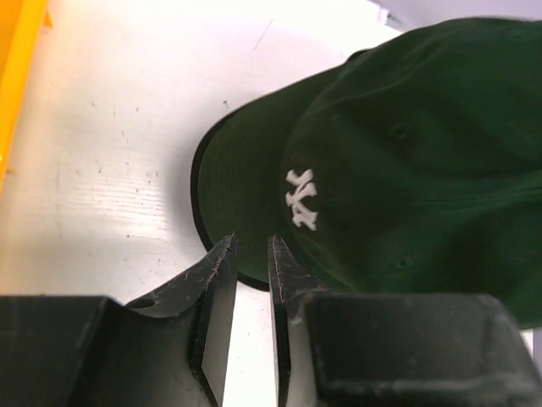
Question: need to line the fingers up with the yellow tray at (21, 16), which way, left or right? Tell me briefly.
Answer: Left.

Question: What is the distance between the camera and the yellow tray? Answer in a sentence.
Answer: It's about 8.7 in away.

